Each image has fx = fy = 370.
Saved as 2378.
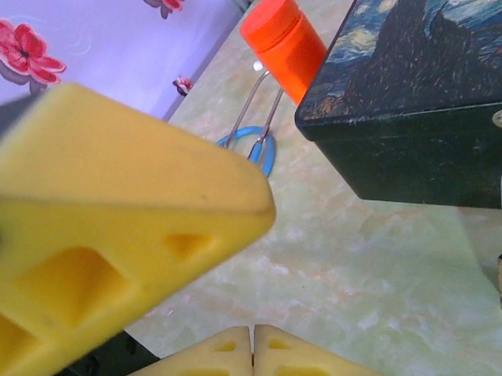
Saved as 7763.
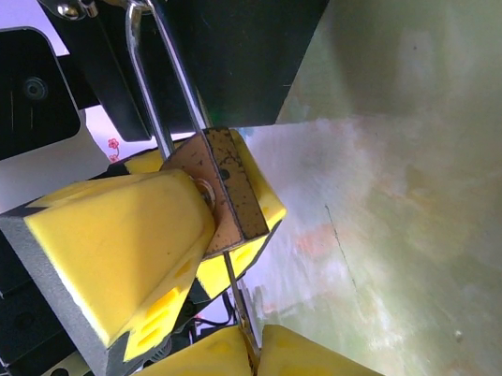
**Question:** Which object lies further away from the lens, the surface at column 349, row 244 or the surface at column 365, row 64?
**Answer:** Checking the surface at column 349, row 244 against the surface at column 365, row 64, the farther from the camera turns out to be the surface at column 349, row 244.

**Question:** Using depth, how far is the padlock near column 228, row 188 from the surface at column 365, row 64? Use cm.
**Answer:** The distance separating the padlock near column 228, row 188 and the surface at column 365, row 64 is roughly 5.2 cm.

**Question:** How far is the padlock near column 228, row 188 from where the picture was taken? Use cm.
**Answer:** The distance from the camera to the padlock near column 228, row 188 is 8.0 cm.

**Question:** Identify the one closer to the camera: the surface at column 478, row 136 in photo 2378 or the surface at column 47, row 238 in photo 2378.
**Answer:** Of the surface at column 478, row 136 in photo 2378 and the surface at column 47, row 238 in photo 2378, the shallower in depth is the surface at column 47, row 238 in photo 2378.

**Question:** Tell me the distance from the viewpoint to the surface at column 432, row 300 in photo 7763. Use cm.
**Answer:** In camera coordinates, the surface at column 432, row 300 in photo 7763 has a depth of 7.9 cm.

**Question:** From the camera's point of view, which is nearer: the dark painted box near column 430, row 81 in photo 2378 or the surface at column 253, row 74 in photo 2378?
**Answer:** The nearer to the camera, of the dark painted box near column 430, row 81 in photo 2378 and the surface at column 253, row 74 in photo 2378, is the dark painted box near column 430, row 81 in photo 2378.

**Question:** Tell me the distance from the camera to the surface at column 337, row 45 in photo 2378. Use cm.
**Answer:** From where the picture was taken, the surface at column 337, row 45 in photo 2378 is about 24.8 cm away.

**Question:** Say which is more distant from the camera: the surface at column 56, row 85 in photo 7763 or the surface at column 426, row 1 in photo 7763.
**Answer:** In terms of distance to the camera, between the surface at column 56, row 85 in photo 7763 and the surface at column 426, row 1 in photo 7763 the larger belongs to the surface at column 56, row 85 in photo 7763.

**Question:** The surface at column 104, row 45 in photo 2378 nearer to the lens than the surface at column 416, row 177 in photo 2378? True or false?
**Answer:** false

